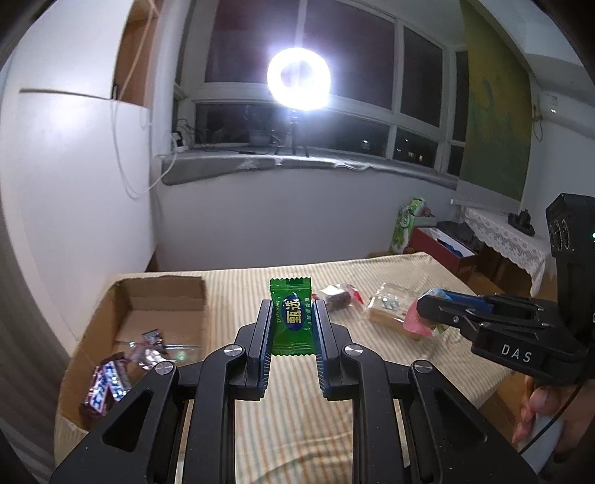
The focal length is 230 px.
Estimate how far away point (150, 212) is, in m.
0.686
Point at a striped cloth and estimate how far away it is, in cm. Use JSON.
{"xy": [292, 436], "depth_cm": 18.2}
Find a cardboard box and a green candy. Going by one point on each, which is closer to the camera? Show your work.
Cardboard box: at (424, 239), depth ≈ 90.9 cm
Green candy: at (290, 295), depth ≈ 12.1 cm
Comparison: 12.1 < 90.9
Answer: green candy
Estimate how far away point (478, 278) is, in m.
0.945
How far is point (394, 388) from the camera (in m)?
0.064
